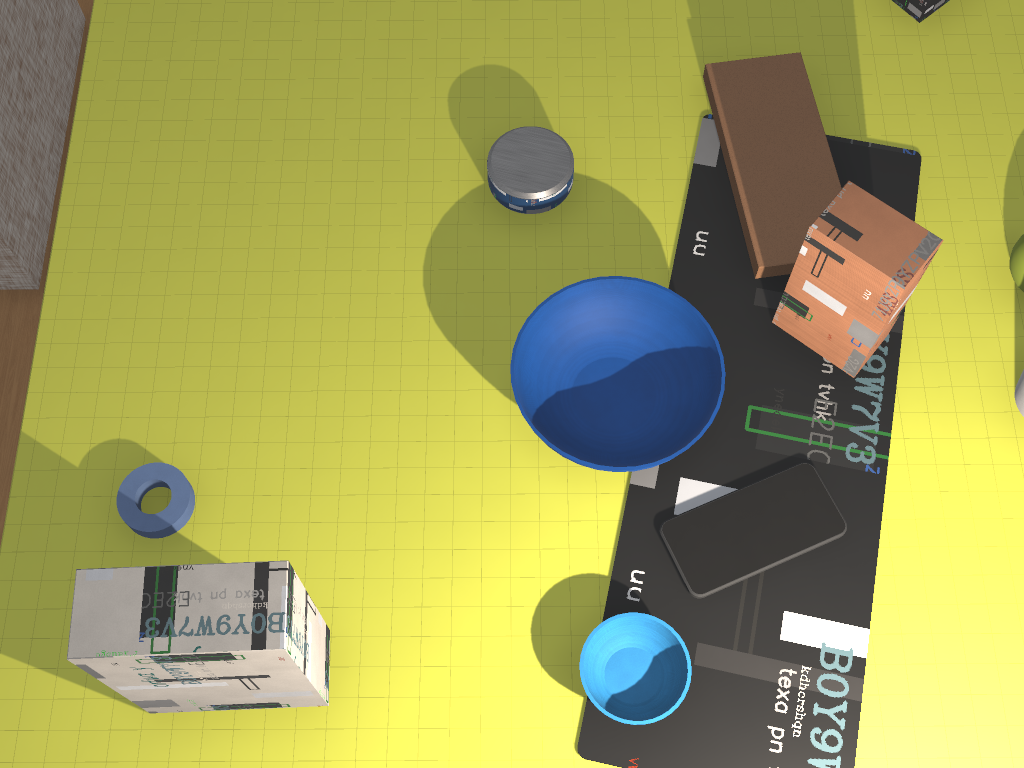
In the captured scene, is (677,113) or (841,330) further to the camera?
(677,113)

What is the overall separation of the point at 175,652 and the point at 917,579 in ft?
2.041

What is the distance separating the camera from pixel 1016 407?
1.149 m

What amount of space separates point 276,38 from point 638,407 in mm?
563

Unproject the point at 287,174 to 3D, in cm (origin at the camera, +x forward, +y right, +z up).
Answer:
(126.0, -22.5, 21.0)

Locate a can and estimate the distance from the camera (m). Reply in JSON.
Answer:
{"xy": [530, 169], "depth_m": 1.219}

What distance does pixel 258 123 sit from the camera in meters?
1.286

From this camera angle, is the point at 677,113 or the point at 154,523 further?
the point at 677,113

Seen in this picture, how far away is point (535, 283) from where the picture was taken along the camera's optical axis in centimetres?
120.7

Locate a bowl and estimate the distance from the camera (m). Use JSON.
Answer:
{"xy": [635, 668], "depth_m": 1.047}

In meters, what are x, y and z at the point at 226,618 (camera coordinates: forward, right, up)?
(0.861, -0.195, -0.160)

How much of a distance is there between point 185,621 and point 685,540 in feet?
1.438

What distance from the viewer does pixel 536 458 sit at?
1.133 metres

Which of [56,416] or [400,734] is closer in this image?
[400,734]

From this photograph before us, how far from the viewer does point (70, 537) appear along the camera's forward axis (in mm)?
1105

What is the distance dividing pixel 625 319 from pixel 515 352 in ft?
0.395

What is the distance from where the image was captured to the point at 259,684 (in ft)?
3.124

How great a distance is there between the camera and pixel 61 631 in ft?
3.513

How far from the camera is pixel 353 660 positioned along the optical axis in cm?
105.9
